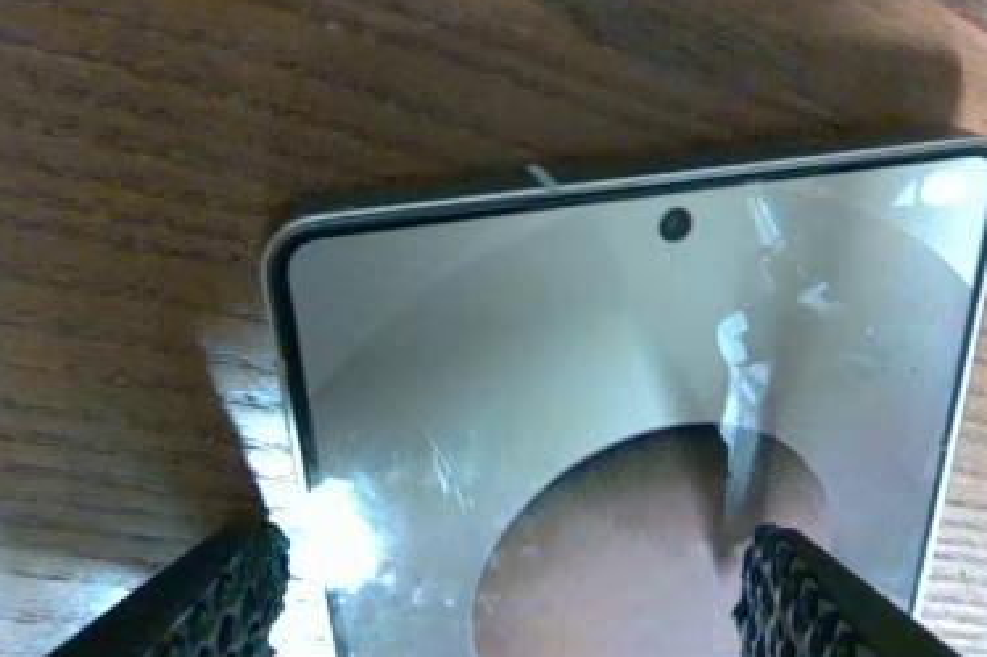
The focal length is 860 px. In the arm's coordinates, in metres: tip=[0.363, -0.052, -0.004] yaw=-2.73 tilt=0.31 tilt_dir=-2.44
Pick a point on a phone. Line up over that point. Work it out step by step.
Phone: pixel (626, 365)
Going straight down, the gripper lands at: (494, 561)
Offset right in the picture ≈ 0.014 m
Offset up in the picture ≈ 0.024 m
Picture right, in the arm's axes = (cos(yaw), sin(yaw)) = (cos(-2.73), sin(-2.73)) = (-0.916, -0.400)
Picture up, in the arm's axes = (-sin(yaw), cos(yaw)) = (0.400, -0.916)
Move = offset right * picture right + offset up * picture up = 0.014 * (-0.916, -0.400) + 0.024 * (0.400, -0.916) = (-0.003, -0.028) m
Target = tip + move = (0.363, -0.052) + (-0.003, -0.028) = (0.360, -0.080) m
Length of the move = sqrt((-0.003)^2 + (-0.028)^2) = 0.028 m
Lined up to begin with (within 0.02 m)? 0.028 >= 0.02, so no
